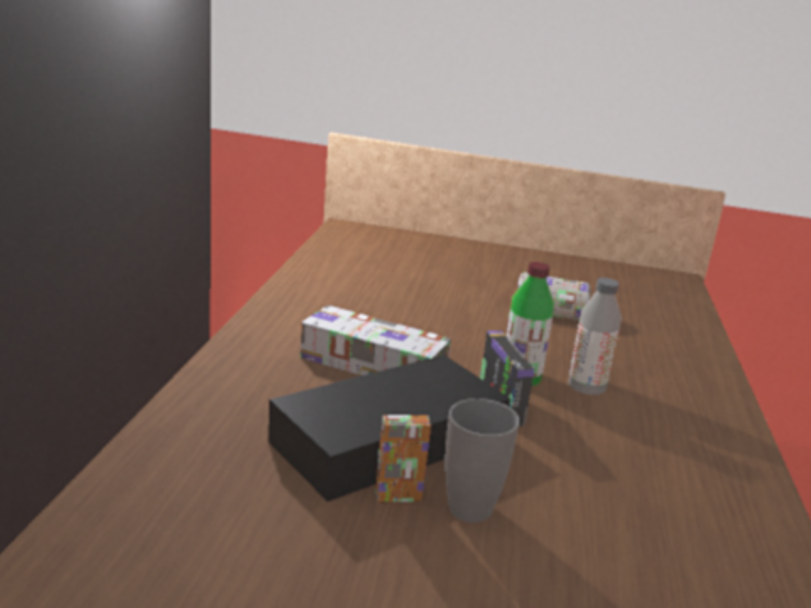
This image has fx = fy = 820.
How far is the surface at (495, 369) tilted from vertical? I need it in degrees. 0
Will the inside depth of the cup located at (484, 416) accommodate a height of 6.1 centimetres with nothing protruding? yes
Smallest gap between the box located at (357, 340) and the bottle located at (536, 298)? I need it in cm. 7.9
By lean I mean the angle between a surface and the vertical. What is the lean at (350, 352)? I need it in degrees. 0
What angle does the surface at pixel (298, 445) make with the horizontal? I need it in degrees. 90
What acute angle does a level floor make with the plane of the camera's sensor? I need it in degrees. 67
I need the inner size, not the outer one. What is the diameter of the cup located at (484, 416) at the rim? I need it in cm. 7.0
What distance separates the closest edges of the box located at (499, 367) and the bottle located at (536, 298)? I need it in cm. 2.3
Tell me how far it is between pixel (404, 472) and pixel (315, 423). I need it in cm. 11.6
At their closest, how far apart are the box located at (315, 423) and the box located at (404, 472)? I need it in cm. 0.9
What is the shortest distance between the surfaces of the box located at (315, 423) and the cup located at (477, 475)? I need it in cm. 5.4
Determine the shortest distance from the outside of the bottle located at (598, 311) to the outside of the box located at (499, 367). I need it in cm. 11.3
